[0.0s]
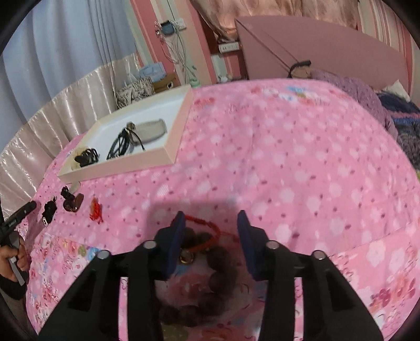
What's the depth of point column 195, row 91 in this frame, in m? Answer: around 0.384 m
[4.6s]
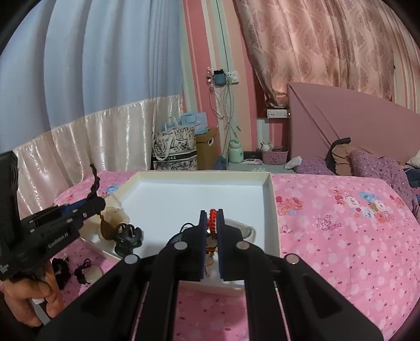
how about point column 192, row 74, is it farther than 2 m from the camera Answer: no
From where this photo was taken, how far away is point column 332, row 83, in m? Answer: around 0.796 m
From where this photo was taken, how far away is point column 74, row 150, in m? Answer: around 0.438 m
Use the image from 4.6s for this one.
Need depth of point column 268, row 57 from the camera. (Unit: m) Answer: around 0.847 m
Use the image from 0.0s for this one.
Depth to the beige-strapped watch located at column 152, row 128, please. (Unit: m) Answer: around 0.251 m
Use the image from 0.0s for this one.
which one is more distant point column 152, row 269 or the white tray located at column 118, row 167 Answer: the white tray located at column 118, row 167
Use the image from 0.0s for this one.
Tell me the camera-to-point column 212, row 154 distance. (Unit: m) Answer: around 0.209 m
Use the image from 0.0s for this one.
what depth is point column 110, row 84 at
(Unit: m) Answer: around 0.661 m
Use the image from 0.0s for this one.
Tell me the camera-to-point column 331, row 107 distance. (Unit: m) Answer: around 0.214 m
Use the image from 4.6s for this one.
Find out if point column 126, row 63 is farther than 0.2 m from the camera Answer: yes
